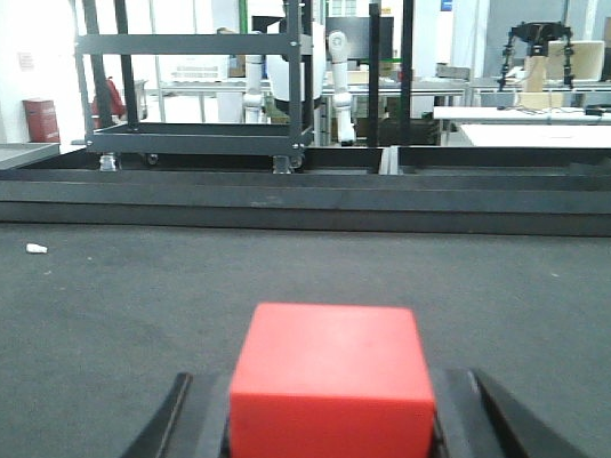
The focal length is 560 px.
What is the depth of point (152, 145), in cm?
168.8
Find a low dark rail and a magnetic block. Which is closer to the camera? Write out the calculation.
Low dark rail: pixel (323, 206), depth ≈ 98.2 cm
Magnetic block: pixel (334, 424), depth ≈ 8.9 cm
Depths: 8.9 < 98.2
Answer: magnetic block
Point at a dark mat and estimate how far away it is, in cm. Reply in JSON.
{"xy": [529, 297], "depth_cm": 72.9}
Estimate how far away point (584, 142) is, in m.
2.04
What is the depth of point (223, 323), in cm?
67.7
